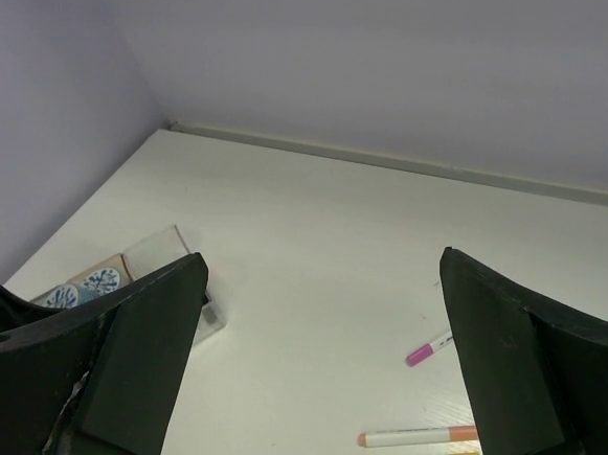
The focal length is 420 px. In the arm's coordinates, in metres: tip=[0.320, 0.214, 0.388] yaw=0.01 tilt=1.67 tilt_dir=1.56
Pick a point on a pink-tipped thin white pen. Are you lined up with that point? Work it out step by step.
Pink-tipped thin white pen: pixel (429, 349)
Where the gripper would land if lowered straight down: below the image
Error right in the image: about 0.056 m
Error up in the image: about 0.133 m
Image right, in the arm's axes = (cos(yaw), sin(yaw)) = (cos(0.01), sin(0.01)) = (1.000, 0.010)
Image up, in the arm's axes = (-sin(yaw), cos(yaw)) = (-0.010, 1.000)
Move = error right * image right + error up * image up = 0.056 * (1.000, 0.010) + 0.133 * (-0.010, 1.000) = (0.055, 0.134) m
New position = tip + move = (0.320, 0.214) + (0.055, 0.134) = (0.375, 0.348) m
Length of the move = sqrt(0.055^2 + 0.134^2) = 0.145 m
Lined up (within 0.02 m)? 0.145 >= 0.02, so no
